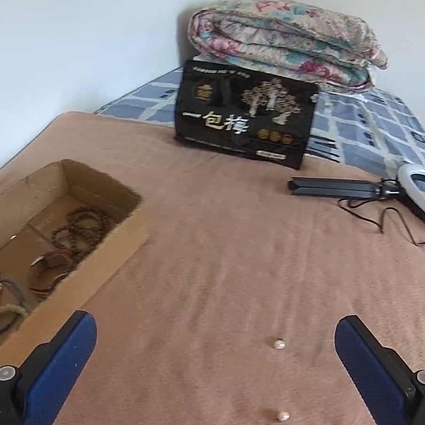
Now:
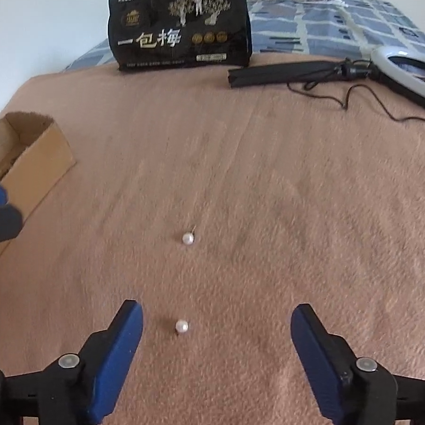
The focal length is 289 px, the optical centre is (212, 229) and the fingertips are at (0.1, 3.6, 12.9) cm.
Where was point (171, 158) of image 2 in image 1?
[251, 262]
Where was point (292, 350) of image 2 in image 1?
out of view
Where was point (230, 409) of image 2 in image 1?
out of view
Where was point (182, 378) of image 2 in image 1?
out of view
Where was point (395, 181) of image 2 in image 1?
[416, 302]
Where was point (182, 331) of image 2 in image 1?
[283, 420]
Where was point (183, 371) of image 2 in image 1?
out of view
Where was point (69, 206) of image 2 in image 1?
[150, 291]
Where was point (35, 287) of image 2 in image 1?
[124, 373]
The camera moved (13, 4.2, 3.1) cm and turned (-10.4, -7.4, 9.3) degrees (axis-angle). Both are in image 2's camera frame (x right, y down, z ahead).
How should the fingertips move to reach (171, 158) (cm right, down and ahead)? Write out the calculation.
In image 1: (251, 262)
Lens distortion: small
Without the rotation = (251, 262) rotated by (10.4, 7.4, -9.3) degrees = (290, 200)
Disparity in x = 290 − 171 = 119 px
Pixels from centre = 290 − 212 = 78 px
Depth = (focal length × move right − pixels from centre × move ahead) ÷ disparity = (289 × 13 − 78 × 3.1) ÷ 119 = (3757 − 241.8) ÷ 119 = 3515.2 ÷ 119 = 29.5 cm
Right of the camera ≈ -4.3 cm
Down from the camera ≈ -7.5 cm
From the fingertips = (right, down, depth) − fingertips = (-4.3, -7.5, 29.5) − (0.1, 3.6, 12.9) = (-4.4, -11.1, 16.6) cm
Between the fingers? no
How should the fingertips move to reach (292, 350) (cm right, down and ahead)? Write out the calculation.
In image 1: out of view, so can't triangulate
Depth by eye ≈ 17.0 cm
Right of the camera ≈ 5.1 cm
Down from the camera ≈ 7.8 cm
From the fingertips = (right, down, depth) − fingertips = (5.1, 7.8, 17.0) − (0.1, 3.6, 12.9) = (5.0, 4.2, 4.1) cm
Between the fingers? no
